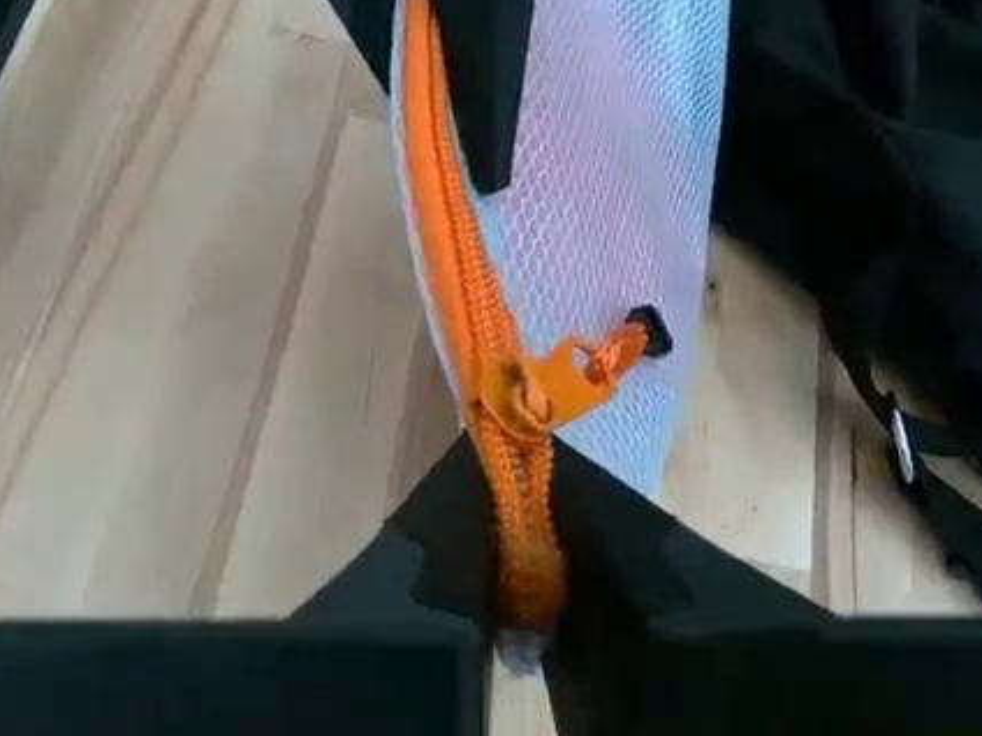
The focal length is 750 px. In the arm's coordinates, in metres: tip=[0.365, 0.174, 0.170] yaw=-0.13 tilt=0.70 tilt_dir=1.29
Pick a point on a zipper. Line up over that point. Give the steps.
Zipper: at (482, 369)
Going straight down, the gripper lands at: (503, 451)
Error right in the picture ≈ -0.006 m
Error up in the picture ≈ 0.006 m
Picture right, in the arm's axes = (cos(yaw), sin(yaw)) = (cos(-0.13), sin(-0.13)) = (0.992, -0.130)
Picture up, in the arm's axes = (-sin(yaw), cos(yaw)) = (0.130, 0.992)
Move = error right × picture right + error up × picture up = -0.006 × (0.992, -0.130) + 0.006 × (0.130, 0.992) = (-0.005, 0.007) m
New position = tip + move = (0.365, 0.174) + (-0.005, 0.007) = (0.360, 0.181) m
Length of the move = √((-0.005)² + 0.007²) = 0.009 m
Already lined up (within 0.02 m)? 0.009 < 0.02, so yes
